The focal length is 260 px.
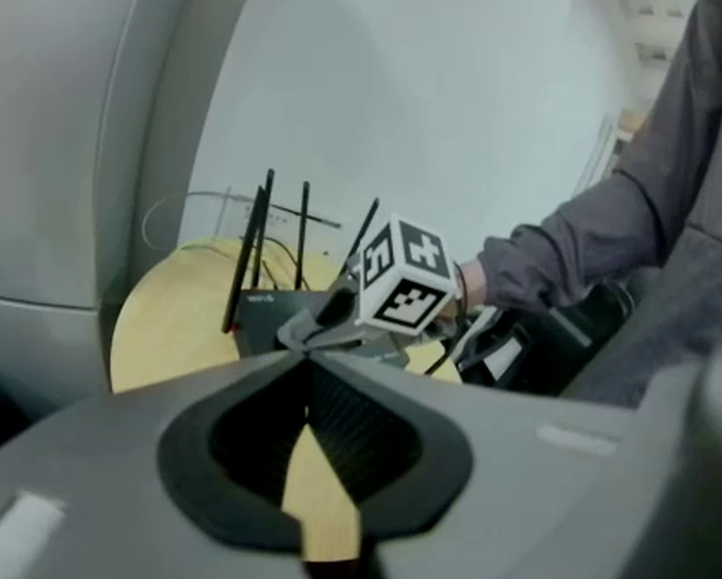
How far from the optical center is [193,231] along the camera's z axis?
512mm

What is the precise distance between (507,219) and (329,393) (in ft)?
3.213

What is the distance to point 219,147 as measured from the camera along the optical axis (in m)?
0.424

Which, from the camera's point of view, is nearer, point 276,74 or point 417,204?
point 276,74

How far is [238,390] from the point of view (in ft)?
0.253

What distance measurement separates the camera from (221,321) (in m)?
0.342

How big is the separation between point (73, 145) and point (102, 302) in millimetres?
240

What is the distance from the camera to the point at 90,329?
0.832ft

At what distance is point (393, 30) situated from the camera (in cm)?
39.2

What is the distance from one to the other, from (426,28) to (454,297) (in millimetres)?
597

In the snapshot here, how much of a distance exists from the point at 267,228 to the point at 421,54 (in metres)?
0.547

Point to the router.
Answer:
(262, 307)

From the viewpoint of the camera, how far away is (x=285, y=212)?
559 mm

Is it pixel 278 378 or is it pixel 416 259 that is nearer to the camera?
pixel 278 378

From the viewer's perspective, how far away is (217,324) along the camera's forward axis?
0.333m

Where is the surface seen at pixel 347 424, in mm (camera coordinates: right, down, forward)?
(-4, 50, 95)

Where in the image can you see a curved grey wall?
[6,87]

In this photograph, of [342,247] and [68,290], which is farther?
[342,247]

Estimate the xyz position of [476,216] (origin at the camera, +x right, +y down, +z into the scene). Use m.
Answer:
(0.375, -0.220, 0.803)
